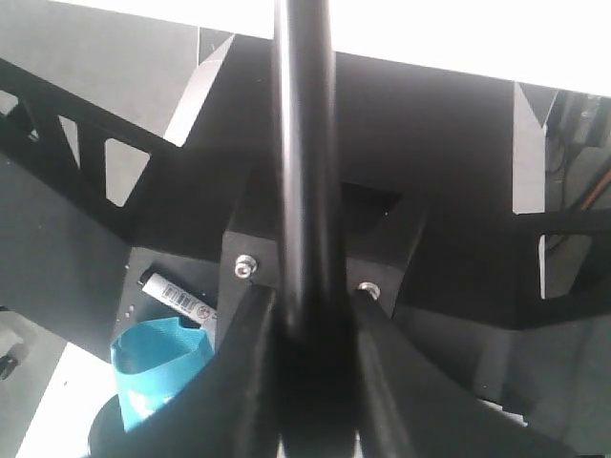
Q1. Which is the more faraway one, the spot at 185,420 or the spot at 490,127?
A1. spot at 490,127

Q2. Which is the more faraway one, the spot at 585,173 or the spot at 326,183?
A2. spot at 585,173

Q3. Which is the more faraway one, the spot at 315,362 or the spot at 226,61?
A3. spot at 226,61

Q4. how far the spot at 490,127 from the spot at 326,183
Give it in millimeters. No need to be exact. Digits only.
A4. 399

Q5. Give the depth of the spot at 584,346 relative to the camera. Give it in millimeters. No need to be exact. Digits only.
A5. 275

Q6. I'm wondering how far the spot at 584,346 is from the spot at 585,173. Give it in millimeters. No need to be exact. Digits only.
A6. 717

